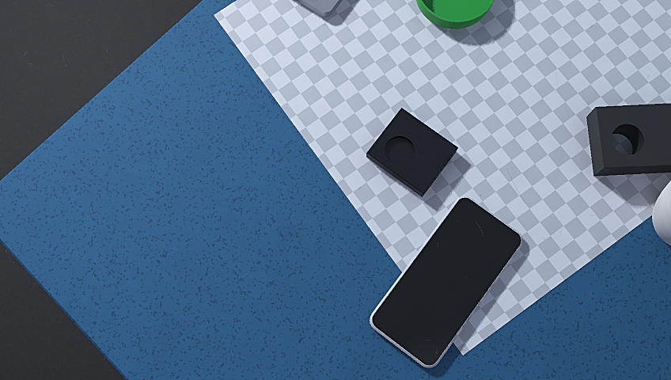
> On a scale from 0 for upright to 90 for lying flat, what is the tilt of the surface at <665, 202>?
4°
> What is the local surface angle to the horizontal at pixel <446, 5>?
0°
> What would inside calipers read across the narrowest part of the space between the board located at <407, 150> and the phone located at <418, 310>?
0.026 meters
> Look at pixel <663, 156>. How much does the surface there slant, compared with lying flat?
0°
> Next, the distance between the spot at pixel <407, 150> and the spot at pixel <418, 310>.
0.145 meters
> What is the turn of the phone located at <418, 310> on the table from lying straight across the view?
53°
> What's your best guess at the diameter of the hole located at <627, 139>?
0.028 meters
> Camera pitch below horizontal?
77°
